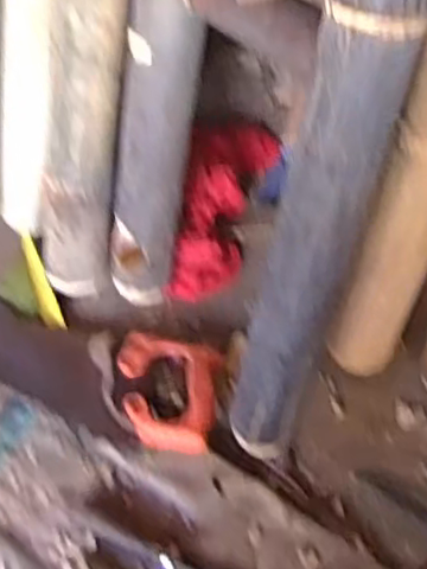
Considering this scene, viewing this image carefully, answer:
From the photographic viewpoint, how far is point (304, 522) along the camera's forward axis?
2.561ft

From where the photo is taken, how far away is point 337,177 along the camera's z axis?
1.810 ft

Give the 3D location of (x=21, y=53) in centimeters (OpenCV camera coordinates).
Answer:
(-20.9, -25.2, 81.3)

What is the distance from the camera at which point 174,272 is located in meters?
0.878

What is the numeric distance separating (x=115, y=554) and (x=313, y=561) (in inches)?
7.29

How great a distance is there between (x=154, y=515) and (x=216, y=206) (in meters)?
0.340

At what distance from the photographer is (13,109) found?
0.863 m

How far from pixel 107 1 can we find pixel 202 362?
376mm

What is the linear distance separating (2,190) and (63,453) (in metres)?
0.319

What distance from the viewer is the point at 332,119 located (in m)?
0.527

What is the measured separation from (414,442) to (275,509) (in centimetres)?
15.4

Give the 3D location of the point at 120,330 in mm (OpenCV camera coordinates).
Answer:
(-102, 46, 868)

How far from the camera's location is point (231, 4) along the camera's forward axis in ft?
1.920

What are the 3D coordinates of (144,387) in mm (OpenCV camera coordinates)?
(-72, 102, 839)

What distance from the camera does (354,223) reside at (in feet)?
1.896

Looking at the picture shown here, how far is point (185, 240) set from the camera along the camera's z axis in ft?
2.857

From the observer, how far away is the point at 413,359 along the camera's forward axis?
2.742ft
